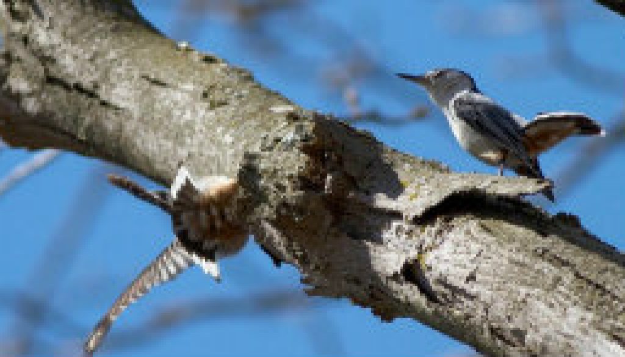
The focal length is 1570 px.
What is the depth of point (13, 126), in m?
0.907
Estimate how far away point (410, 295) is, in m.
0.704
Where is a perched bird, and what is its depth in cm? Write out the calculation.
Position in the image: (500, 125)
Endpoints: (397, 74), (603, 134)
Size in the image = sqrt((603 - 397)^2 + (134 - 74)^2) = 215 px
True size ≈ 13.3 cm
Distance from the camera = focal length * true size / size in the image = 1570 * 13.3 / 215 = 97.1 cm
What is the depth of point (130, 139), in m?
0.830
